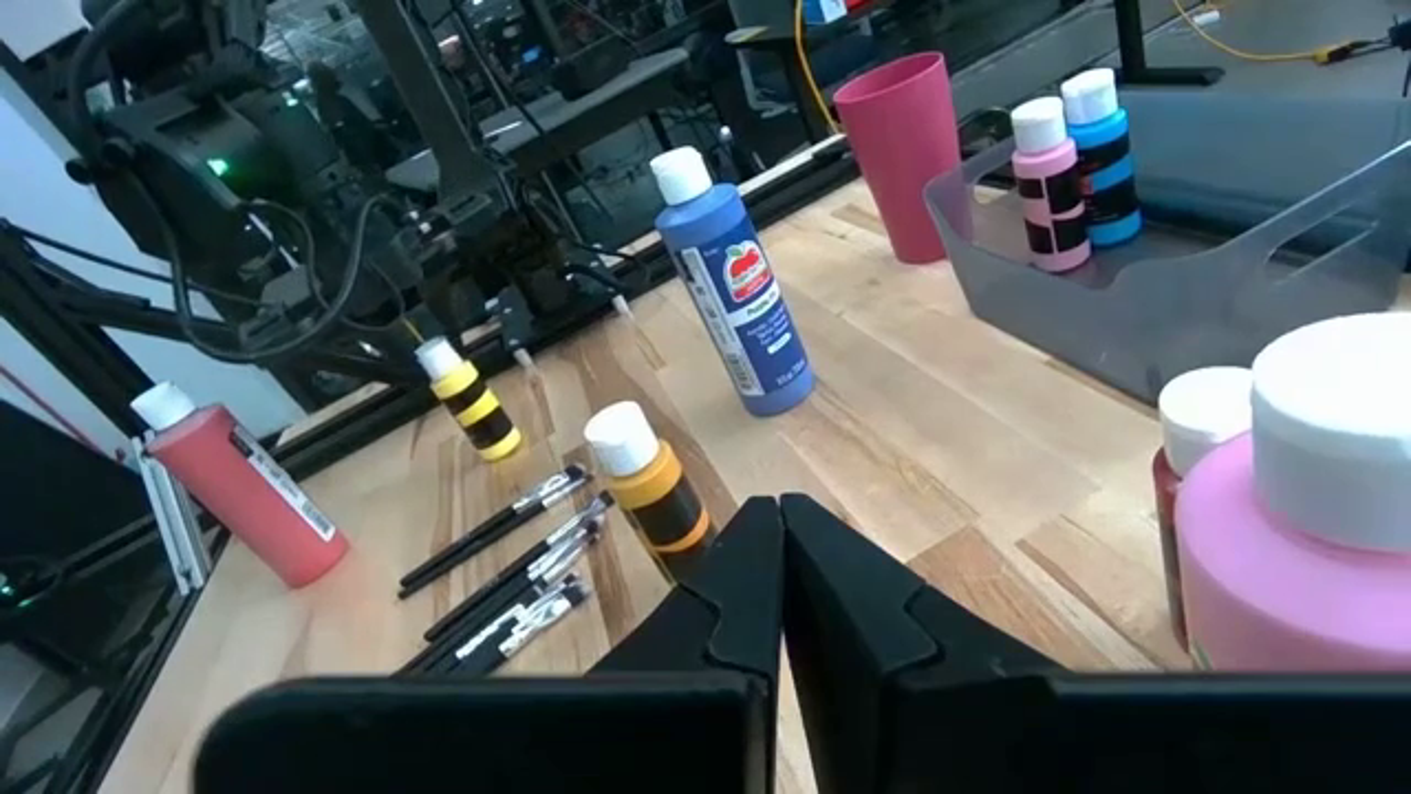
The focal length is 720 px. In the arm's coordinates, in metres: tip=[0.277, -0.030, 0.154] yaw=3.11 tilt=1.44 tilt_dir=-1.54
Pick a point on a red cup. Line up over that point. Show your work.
Red cup: at (894, 102)
Spot straight below the gripper: below the image
Error right in the image ≈ 0.095 m
Error up in the image ≈ 0.411 m
Image right, in the arm's axes = (cos(yaw), sin(yaw)) = (cos(3.11), sin(3.11)) = (-1.000, 0.032)
Image up, in the arm's axes = (-sin(yaw), cos(yaw)) = (-0.032, -1.000)
Move = error right × image right + error up × image up = 0.095 × (-1.000, 0.032) + 0.411 × (-0.032, -1.000) = (-0.108, -0.408) m
Goal = tip + move = (0.277, -0.030) + (-0.108, -0.408) = (0.169, -0.438) m
Distance to move = √((-0.108)² + (-0.408)²) = 0.422 m
Lined up already (within 0.02 m)? 0.422 ≥ 0.02, so no
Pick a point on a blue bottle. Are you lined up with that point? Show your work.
Blue bottle: at (702, 221)
Spot straight below the gripper: below the image
Error right in the image ≈ -0.034 m
Error up in the image ≈ 0.296 m
Image right, in the arm's axes = (cos(yaw), sin(yaw)) = (cos(3.11), sin(3.11)) = (-1.000, 0.032)
Image up, in the arm's axes = (-sin(yaw), cos(yaw)) = (-0.032, -1.000)
Move = error right × image right + error up × image up = -0.034 × (-1.000, 0.032) + 0.296 × (-0.032, -1.000) = (0.025, -0.297) m
Goal = tip + move = (0.277, -0.030) + (0.025, -0.297) = (0.302, -0.327) m
Distance to move = √(0.025² + (-0.297)²) = 0.298 m
Lined up (within 0.02 m)? 0.298 ≥ 0.02, so no
